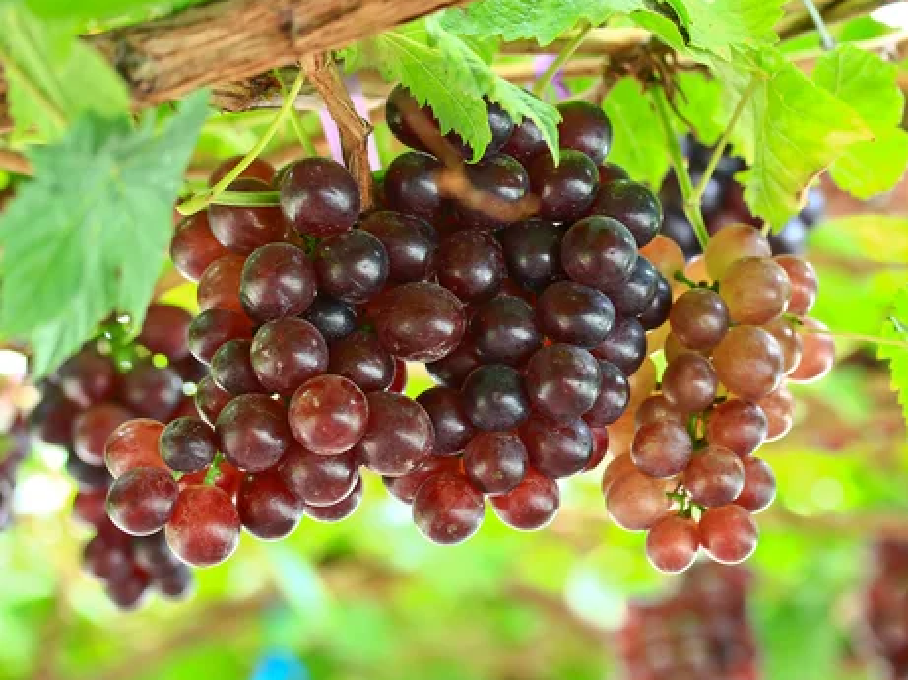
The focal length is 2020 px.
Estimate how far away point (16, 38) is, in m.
0.47
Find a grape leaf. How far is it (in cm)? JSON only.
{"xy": [454, 81], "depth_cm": 53.7}
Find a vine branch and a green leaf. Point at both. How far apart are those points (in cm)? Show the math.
Vine branch: pixel (343, 121), depth: about 54.7 cm
Green leaf: pixel (550, 4), depth: about 55.4 cm
Offset in the image plane: about 6.5 cm
Depth offset = 55.4 - 54.7 = 0.7 cm
Straight-line distance = sqrt(offset in the image plane^2 + depth offset^2) = sqrt(6.5^2 + 0.7^2) = 6.5 cm
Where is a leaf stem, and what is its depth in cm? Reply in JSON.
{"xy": [680, 166], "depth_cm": 67.2}
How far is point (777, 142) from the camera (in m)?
0.61
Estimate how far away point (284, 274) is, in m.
0.52
